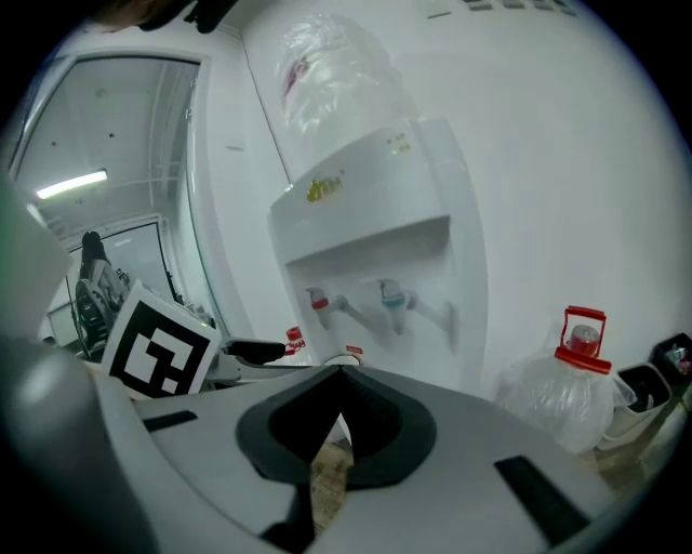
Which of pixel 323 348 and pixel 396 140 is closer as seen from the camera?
pixel 396 140

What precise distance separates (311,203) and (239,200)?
25.92 inches

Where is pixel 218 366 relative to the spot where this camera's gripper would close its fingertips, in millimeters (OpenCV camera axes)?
(-101, 21, 2)

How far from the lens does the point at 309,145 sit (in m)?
0.452

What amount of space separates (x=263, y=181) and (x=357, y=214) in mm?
689

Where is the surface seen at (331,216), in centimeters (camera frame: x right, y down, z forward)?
(-1.7, -7.5, 18.9)

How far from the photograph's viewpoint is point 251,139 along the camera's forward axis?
581mm

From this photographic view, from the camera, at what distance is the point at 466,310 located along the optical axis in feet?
0.502

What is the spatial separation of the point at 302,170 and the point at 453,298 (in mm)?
591

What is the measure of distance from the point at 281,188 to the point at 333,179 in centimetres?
52.5

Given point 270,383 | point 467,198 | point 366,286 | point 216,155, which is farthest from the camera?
point 216,155

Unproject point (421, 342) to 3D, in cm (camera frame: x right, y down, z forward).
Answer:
(10.6, 8.9, 20.9)

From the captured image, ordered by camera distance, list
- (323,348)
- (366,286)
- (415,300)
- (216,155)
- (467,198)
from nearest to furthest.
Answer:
(467,198), (415,300), (366,286), (323,348), (216,155)

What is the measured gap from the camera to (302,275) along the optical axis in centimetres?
27.0

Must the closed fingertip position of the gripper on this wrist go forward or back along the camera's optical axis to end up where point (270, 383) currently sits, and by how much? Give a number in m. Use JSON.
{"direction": "back", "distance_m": 0.036}

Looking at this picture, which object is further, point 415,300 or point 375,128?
point 415,300

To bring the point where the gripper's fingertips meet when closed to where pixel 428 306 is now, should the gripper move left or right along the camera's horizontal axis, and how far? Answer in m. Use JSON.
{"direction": "right", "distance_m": 0.111}

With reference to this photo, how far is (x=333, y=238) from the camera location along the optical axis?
0.197 m

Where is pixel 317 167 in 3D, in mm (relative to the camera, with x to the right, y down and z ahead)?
(-35, -138, 176)

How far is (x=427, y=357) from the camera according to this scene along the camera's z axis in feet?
0.688

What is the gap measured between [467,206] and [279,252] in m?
0.268

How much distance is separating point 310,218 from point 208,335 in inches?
6.87

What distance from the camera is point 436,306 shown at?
0.183m

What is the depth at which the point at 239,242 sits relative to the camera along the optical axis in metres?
0.619

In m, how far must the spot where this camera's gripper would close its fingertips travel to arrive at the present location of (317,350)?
0.224

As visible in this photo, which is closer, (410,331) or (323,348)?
(410,331)

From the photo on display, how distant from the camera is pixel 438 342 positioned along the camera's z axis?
0.194m
